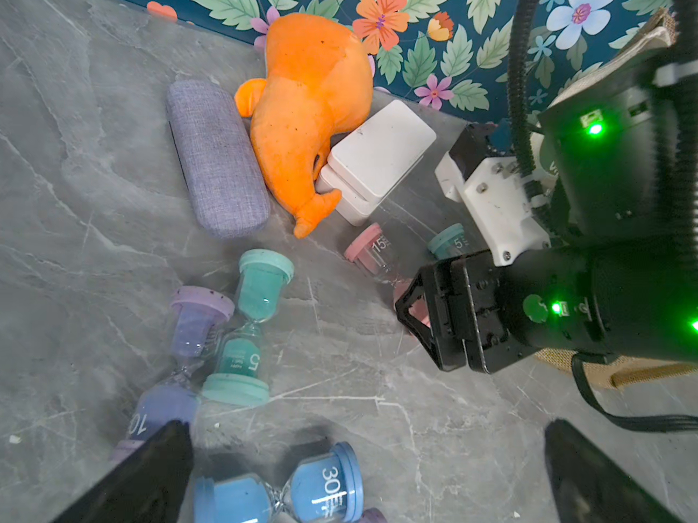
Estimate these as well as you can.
Question: Would the grey fabric case at pixel (216, 160) remain out ahead of the end effector after it moves 100 mm forward? Yes or no?
Answer: yes

Question: Would the blue hourglass at pixel (277, 495) remain out ahead of the end effector after it moves 30 mm forward? Yes or no?
Answer: yes

Question: Would the white box at pixel (378, 155) remain out ahead of the end effector after it moves 400 mm forward? Yes or no?
Answer: no

Question: What move in the plane normal to the approach direction makes the tool tip face the grey fabric case at pixel (216, 160) head-on? Roughly is fine.
Answer: left by 131 mm, up by 2 mm

